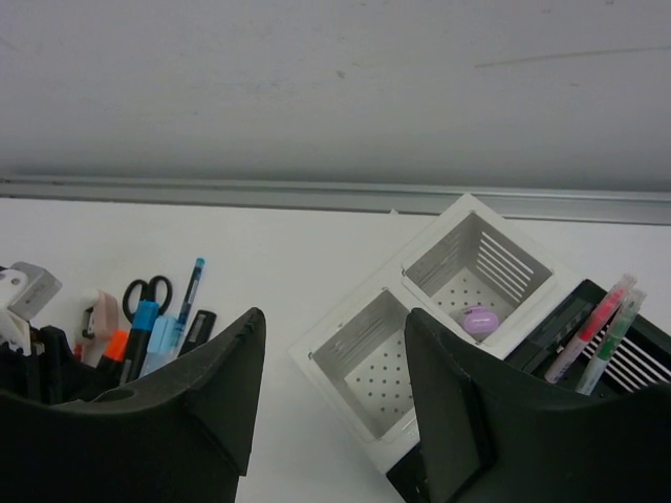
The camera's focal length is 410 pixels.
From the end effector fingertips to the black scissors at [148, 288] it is 16.8 in.
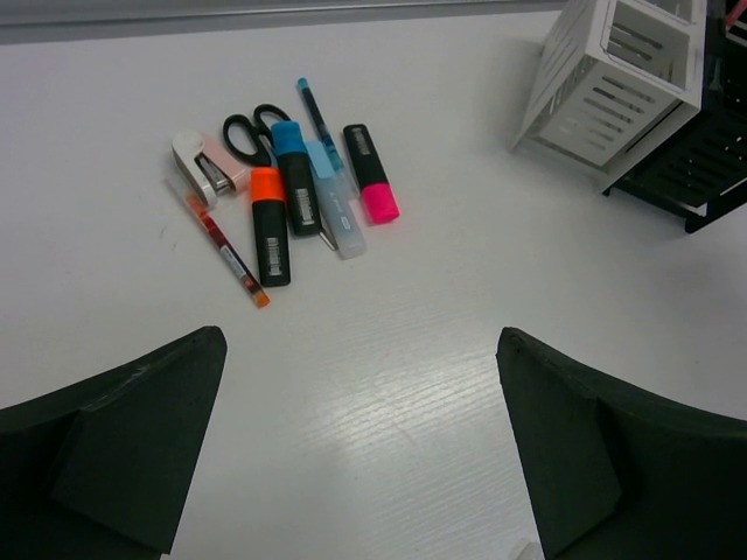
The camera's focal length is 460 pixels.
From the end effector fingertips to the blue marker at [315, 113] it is 13.4 in.
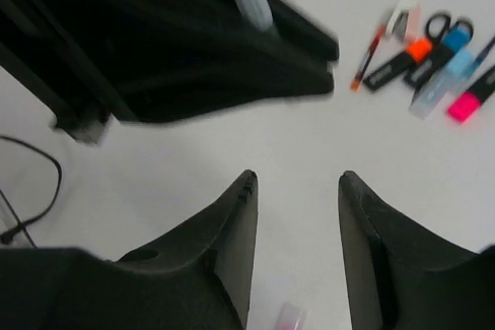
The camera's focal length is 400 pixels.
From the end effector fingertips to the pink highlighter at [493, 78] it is 17.0 in.
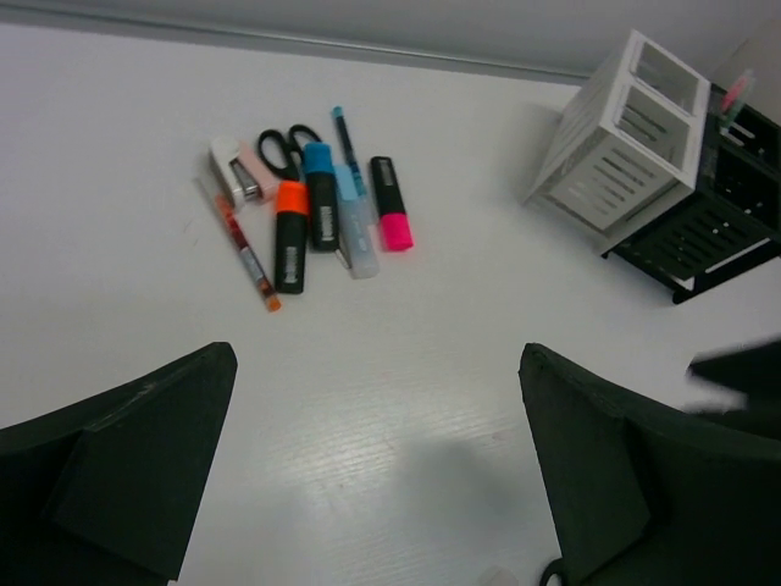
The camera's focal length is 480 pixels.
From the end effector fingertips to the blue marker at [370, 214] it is 12.6 in.
